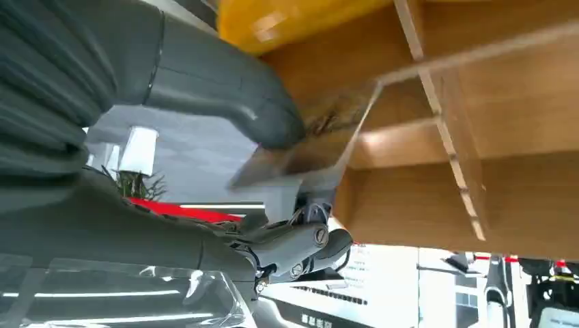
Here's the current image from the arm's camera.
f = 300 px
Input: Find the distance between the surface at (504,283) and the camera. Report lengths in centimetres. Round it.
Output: 160 centimetres.
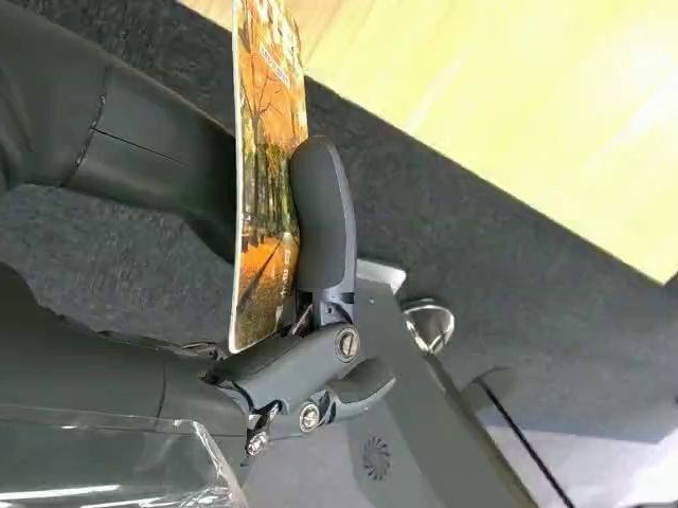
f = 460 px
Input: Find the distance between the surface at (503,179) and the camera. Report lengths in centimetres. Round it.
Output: 32 centimetres.
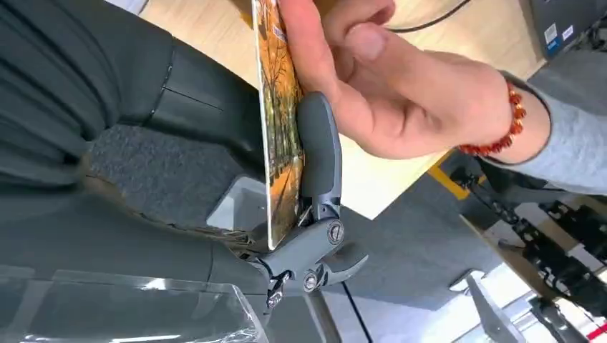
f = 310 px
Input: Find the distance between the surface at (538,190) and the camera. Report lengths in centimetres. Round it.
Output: 96 centimetres.
